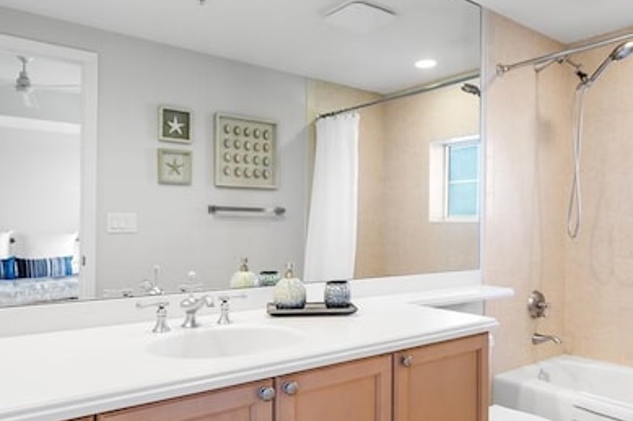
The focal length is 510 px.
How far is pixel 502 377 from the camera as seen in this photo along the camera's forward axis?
257 centimetres

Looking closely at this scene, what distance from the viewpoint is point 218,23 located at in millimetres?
1872

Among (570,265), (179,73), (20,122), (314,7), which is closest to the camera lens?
(20,122)

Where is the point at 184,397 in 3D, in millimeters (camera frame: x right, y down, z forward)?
(-274, 392, 1063)

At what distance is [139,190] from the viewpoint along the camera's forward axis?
65.6 inches

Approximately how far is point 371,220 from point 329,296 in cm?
57

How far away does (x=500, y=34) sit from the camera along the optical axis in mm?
2751

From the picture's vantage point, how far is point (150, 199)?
169 cm

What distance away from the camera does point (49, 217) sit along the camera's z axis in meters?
1.51

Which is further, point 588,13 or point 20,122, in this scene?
point 588,13

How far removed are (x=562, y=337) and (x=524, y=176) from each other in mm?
1036

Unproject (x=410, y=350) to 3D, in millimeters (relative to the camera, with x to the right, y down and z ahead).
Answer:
(274, 406, 1452)

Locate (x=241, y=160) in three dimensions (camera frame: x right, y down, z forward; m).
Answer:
(-0.27, -0.18, 1.88)

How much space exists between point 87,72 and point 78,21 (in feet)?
0.50

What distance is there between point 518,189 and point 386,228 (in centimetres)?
96

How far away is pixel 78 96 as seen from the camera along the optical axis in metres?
1.58

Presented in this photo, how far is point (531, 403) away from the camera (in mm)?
2435

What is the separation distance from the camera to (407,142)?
2.37 metres

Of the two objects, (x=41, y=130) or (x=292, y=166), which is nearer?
(x=41, y=130)

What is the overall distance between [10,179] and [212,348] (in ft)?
2.42

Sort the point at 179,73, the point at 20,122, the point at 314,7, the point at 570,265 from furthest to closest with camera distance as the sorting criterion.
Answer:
the point at 570,265 → the point at 314,7 → the point at 179,73 → the point at 20,122

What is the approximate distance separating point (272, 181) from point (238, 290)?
1.40 feet
